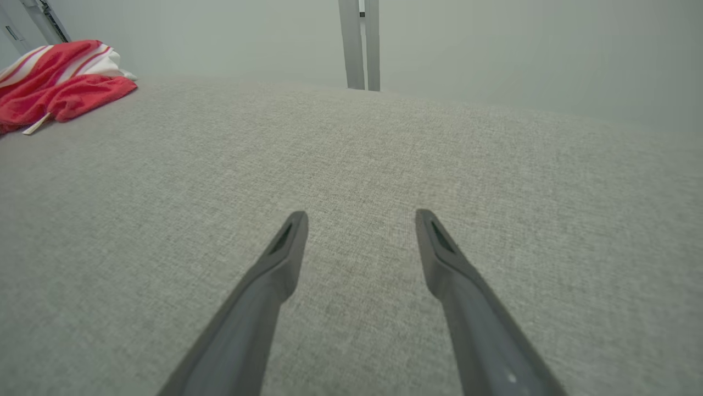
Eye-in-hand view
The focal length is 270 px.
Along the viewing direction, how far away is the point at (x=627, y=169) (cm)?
About 16.0 cm.

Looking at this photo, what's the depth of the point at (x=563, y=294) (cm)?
About 10.6 cm.

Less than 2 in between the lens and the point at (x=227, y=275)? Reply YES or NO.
NO.

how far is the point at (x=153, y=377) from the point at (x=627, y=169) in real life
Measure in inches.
About 10.4 in.

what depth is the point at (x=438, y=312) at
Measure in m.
About 0.105 m.

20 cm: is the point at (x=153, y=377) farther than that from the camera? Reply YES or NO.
NO.

